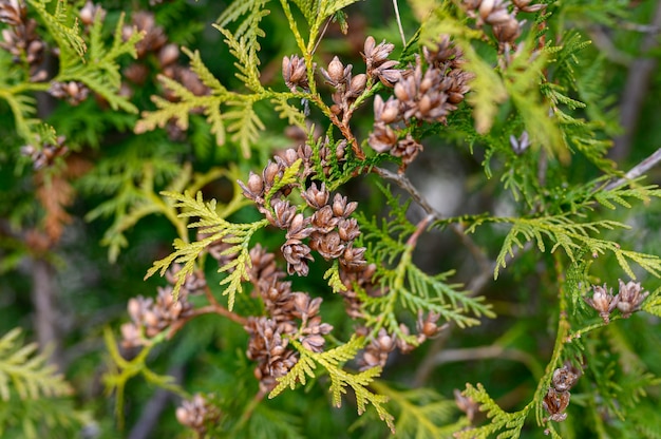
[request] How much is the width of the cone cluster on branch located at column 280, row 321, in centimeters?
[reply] 3
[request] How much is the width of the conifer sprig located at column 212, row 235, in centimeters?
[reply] 4
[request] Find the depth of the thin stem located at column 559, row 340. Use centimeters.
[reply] 33
